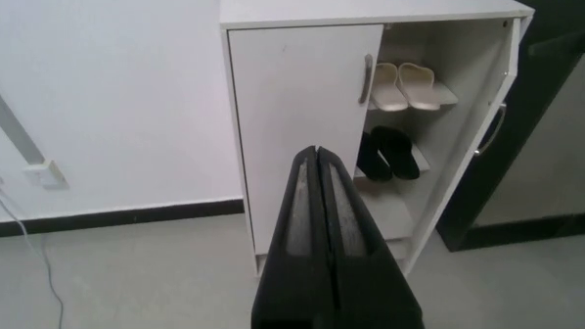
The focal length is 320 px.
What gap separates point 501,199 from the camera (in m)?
0.991

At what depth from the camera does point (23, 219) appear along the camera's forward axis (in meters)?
1.159

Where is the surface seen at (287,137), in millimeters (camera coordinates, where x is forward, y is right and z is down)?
(684, -12, -57)

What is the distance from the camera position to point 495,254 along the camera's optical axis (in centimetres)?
120.7

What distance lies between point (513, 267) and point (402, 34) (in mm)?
942

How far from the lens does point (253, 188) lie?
0.768 meters

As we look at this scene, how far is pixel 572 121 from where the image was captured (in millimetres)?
811

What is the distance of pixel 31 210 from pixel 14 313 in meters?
0.344

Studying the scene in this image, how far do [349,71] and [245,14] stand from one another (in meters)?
0.213

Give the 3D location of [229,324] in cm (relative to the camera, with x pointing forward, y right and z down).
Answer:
(100.9, -20.2, 51.2)

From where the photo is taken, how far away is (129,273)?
1.112 meters

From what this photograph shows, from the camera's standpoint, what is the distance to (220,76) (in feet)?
2.917

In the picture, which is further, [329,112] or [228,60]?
[329,112]

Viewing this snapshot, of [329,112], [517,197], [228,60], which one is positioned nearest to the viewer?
[228,60]

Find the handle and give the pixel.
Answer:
[497,127]

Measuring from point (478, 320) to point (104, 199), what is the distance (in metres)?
1.358

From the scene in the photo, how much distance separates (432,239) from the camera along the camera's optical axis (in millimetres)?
1235

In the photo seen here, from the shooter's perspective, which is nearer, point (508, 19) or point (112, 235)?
point (508, 19)
